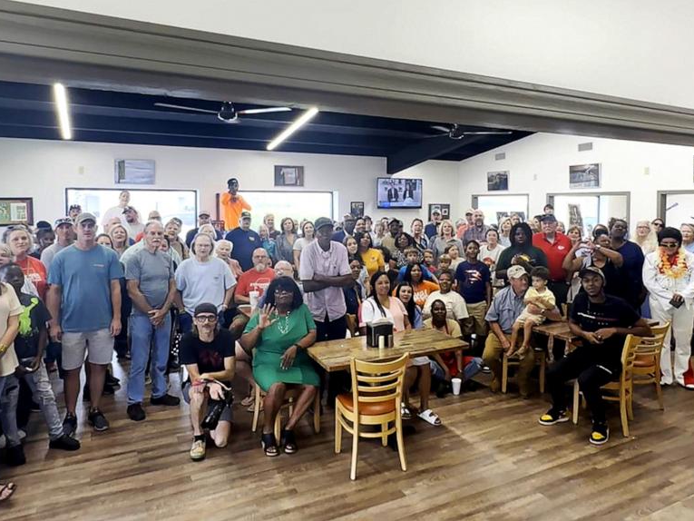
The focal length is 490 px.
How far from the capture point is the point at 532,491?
3013 millimetres

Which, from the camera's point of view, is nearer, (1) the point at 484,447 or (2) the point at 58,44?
(2) the point at 58,44

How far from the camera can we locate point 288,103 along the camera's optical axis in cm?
117

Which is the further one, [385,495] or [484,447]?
[484,447]

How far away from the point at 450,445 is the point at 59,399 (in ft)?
10.7

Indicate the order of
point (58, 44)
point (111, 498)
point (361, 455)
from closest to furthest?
1. point (58, 44)
2. point (111, 498)
3. point (361, 455)

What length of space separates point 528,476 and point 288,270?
2507 mm

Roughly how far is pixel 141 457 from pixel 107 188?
20.9ft

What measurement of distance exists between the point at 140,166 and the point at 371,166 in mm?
4682

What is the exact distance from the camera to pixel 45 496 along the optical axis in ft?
9.06

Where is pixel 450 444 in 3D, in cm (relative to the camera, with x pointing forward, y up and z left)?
(359, -131, -73)

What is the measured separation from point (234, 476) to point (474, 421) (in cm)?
194

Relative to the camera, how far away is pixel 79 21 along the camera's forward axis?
0.87m

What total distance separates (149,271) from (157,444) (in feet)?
4.26

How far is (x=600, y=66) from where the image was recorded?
1614mm

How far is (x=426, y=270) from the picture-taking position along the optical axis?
5.16m

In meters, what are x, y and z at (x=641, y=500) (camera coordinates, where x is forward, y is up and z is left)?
(2.95, -1.37, -1.68)

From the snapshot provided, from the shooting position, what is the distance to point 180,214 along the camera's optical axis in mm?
9016

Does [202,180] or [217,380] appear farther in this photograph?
[202,180]

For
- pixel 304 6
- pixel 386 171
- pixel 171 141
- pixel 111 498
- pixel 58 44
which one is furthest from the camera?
pixel 386 171

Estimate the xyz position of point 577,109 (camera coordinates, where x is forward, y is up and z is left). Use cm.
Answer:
(154, 45, -69)

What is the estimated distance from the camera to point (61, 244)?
406cm

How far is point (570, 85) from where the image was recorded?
5.06ft
